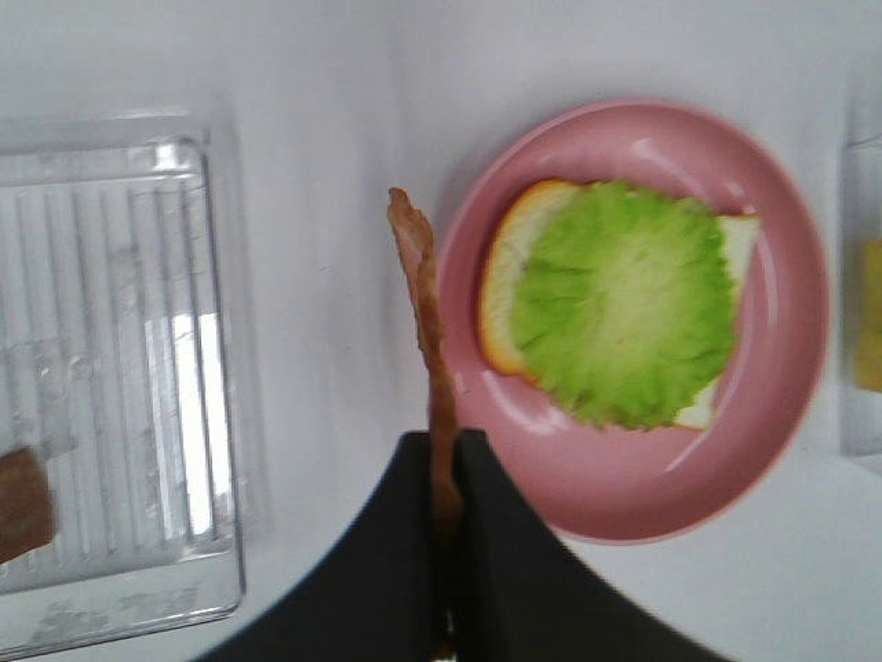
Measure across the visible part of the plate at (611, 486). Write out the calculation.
True size ≈ 20.5 cm
Opposite edges: (501, 154), (767, 467)
Size in pixels = √((767 − 501)² + (467 − 154)²) = 411 px
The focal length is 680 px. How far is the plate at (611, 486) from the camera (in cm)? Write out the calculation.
Depth = focal length × true size ÷ size in pixels = 680 × 20.5 ÷ 411 = 33.9 cm
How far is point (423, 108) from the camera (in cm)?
32.4
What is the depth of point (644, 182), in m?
0.34
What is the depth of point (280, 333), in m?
0.32
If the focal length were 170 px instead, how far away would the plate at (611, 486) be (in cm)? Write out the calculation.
Depth = focal length × true size ÷ size in pixels = 170 × 20.5 ÷ 411 = 8.5 cm
